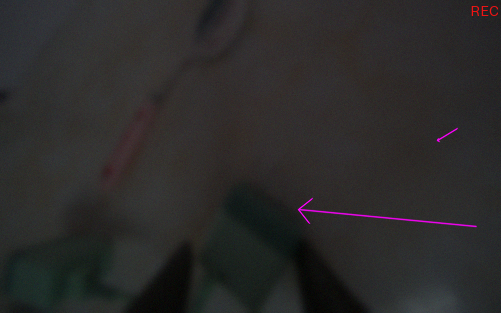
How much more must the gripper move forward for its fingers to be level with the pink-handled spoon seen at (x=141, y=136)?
Close to 0.061 m.
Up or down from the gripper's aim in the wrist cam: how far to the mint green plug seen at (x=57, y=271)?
The mint green plug seen at (x=57, y=271) is 0.026 m down.
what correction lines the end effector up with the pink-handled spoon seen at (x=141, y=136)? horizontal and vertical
Adjust 0.080 m left and 0.037 m up.
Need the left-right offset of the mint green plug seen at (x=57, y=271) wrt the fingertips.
For the mint green plug seen at (x=57, y=271): 0.119 m left.
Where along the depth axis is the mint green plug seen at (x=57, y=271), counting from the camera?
Approximately 0.111 m.
